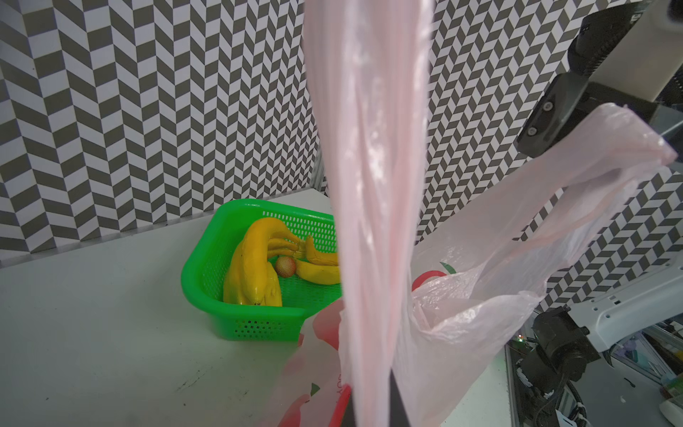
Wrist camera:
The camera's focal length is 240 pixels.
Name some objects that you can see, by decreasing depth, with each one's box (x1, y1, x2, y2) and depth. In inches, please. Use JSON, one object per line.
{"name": "yellow banana", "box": [305, 236, 339, 266], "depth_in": 18.9}
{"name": "yellow banana", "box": [295, 259, 340, 285], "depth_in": 18.1}
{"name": "yellow banana", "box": [268, 238, 299, 252], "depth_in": 17.2}
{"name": "yellow banana", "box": [224, 218, 301, 306], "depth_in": 12.3}
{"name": "green plastic basket", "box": [181, 199, 342, 341], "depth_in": 12.2}

